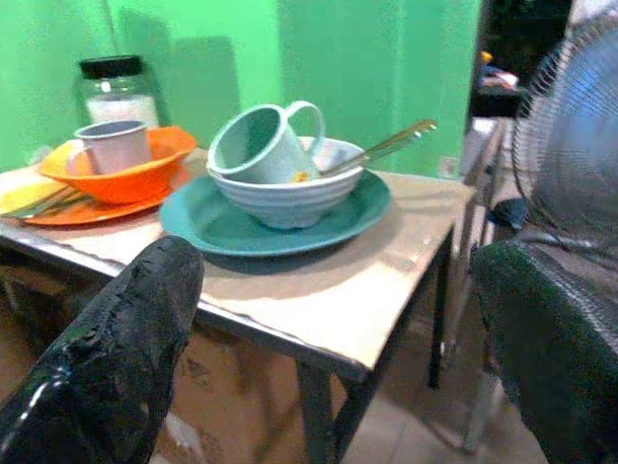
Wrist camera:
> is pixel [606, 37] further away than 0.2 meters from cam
Yes
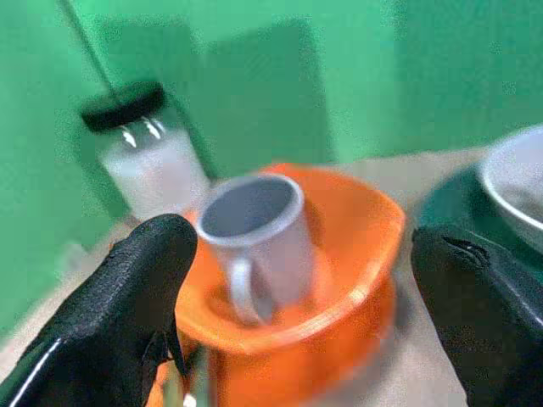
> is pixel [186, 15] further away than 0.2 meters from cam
Yes
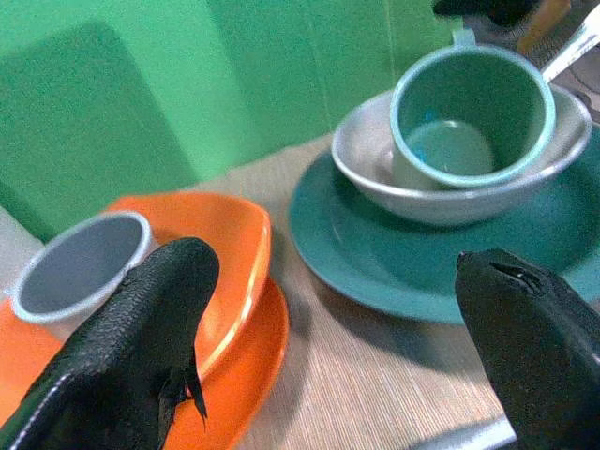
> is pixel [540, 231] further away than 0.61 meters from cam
No
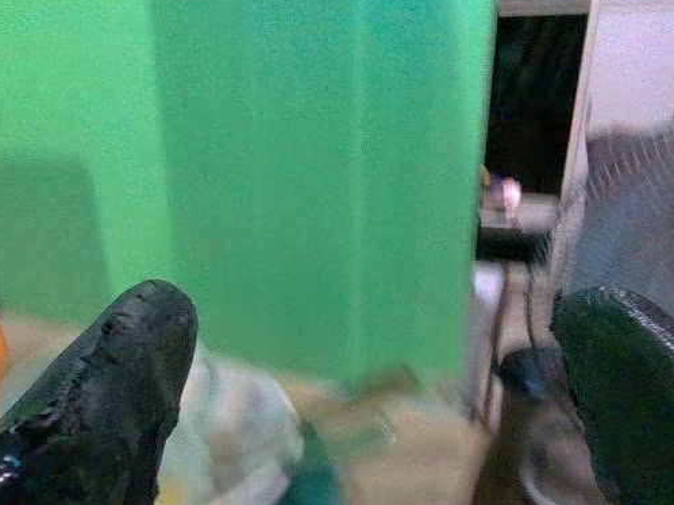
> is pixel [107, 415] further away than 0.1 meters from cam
No
